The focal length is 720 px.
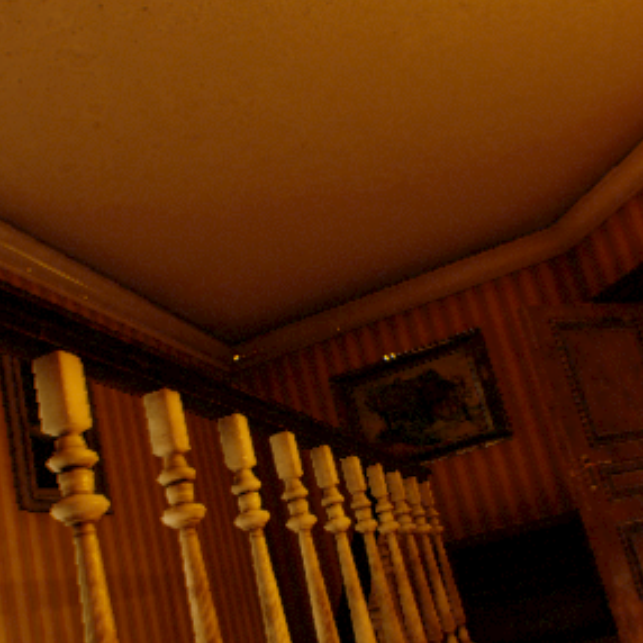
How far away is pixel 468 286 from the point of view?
6.33 metres

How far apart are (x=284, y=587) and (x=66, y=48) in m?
4.58

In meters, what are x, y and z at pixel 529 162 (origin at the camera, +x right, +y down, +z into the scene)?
(1.42, -1.03, 5.17)

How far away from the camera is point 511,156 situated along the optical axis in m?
5.03

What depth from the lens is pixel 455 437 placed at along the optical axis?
600cm

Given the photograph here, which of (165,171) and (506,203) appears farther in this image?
(506,203)

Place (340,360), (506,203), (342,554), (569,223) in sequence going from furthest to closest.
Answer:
(340,360)
(569,223)
(506,203)
(342,554)

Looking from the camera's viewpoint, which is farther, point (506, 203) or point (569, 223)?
point (569, 223)

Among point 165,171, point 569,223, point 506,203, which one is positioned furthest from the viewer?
point 569,223

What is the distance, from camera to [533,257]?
20.3ft

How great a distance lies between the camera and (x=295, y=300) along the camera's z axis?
6315mm

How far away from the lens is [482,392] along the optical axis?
19.7 feet

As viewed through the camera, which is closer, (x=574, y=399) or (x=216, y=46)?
(x=216, y=46)

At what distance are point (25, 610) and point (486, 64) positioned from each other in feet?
12.2

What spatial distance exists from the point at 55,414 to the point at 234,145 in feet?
10.5

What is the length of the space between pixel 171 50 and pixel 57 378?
8.56 feet

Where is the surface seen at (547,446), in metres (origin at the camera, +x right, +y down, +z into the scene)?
(1.83, 1.04, 5.75)

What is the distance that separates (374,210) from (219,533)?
8.99 feet

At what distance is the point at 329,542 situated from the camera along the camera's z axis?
612 cm

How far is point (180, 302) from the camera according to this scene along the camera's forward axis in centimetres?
583

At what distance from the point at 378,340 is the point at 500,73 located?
2.79 m

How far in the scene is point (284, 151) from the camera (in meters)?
4.39

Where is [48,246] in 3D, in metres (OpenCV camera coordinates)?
(-1.72, -0.44, 4.67)
